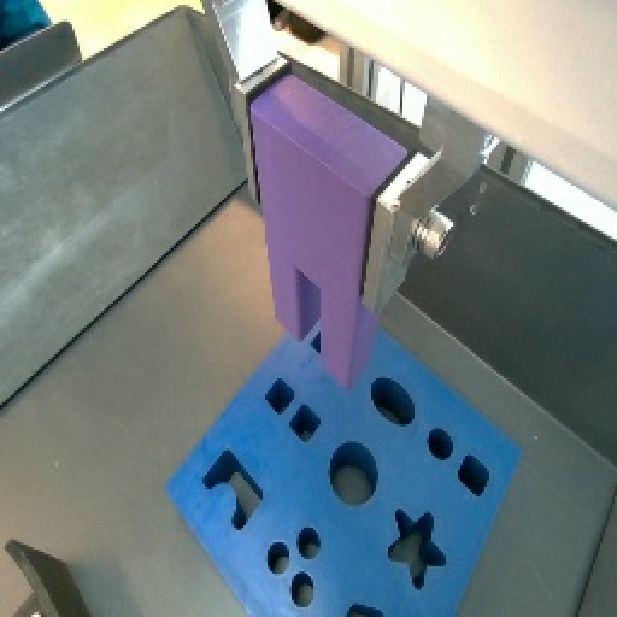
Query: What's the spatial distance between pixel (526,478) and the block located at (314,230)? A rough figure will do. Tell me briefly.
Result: The real-world distance between pixel (526,478) and the block located at (314,230) is approximately 349 mm.
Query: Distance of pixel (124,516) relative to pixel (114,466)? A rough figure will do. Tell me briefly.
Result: The direct distance between pixel (114,466) and pixel (124,516) works out to 44 mm.
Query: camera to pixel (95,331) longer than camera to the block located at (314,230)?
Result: Yes.
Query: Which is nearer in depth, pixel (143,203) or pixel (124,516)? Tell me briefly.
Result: Out of pixel (143,203) and pixel (124,516), closest to the camera is pixel (124,516).
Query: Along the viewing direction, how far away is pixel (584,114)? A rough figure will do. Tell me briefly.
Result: Pixel (584,114) sits 59 mm from the camera.
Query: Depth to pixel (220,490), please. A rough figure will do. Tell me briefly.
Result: Pixel (220,490) sits 327 mm from the camera.
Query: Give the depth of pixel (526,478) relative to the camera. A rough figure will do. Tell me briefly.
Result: The range from the camera to pixel (526,478) is 367 mm.
